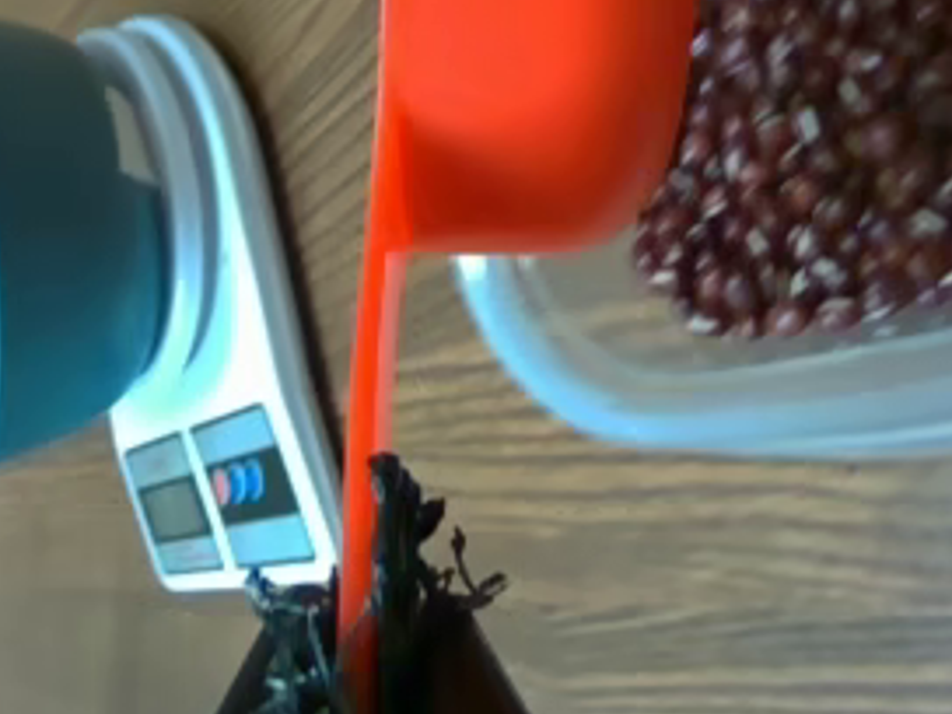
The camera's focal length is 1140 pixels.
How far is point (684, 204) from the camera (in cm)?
20.0
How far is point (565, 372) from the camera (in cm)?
18.3
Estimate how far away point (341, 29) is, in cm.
36.0
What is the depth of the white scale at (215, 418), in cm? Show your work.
Actual span ≈ 20.1 cm
Opposite edges: (120, 25), (253, 569)
Span in pixels = sqrt((253 - 120)^2 + (569 - 25)^2) = 560 px
Depth = focal length * actual span / span in pixels = 1140 * 20.1 / 560 = 40.9 cm
